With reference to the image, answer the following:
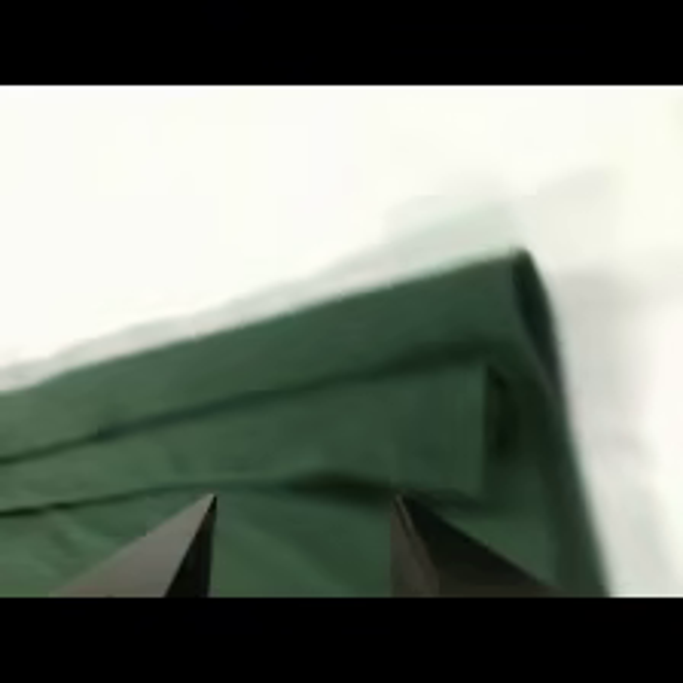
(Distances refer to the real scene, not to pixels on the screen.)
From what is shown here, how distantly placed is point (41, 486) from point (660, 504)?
14.58 inches

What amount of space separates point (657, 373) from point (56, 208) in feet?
0.962

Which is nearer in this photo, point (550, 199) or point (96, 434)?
point (550, 199)

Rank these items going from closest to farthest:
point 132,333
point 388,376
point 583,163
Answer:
point 583,163
point 388,376
point 132,333

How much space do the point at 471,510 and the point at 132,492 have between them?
0.206 meters

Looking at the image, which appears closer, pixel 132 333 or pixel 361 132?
pixel 361 132

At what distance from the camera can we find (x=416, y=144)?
0.638ft

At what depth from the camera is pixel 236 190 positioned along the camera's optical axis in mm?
254

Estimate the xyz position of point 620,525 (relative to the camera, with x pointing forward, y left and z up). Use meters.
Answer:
(0.179, -0.083, -0.038)

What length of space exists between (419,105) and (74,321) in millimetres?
238

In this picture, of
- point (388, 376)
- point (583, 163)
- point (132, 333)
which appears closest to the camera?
point (583, 163)

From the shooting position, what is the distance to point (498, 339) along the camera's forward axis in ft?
0.629

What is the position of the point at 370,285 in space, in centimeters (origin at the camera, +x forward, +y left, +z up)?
(22.1, -2.3, 3.0)

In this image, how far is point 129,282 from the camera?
322 mm

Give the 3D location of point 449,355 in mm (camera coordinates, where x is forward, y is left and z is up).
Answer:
(207, -45, 7)

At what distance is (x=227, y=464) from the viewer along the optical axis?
0.979 feet

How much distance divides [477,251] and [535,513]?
0.075m

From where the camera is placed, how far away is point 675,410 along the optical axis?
16.3cm

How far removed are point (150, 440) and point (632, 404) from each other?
0.231 metres

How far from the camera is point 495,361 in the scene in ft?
0.641

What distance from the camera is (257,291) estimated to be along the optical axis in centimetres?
26.0

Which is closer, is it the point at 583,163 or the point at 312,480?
the point at 583,163

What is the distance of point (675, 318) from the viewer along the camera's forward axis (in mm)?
158
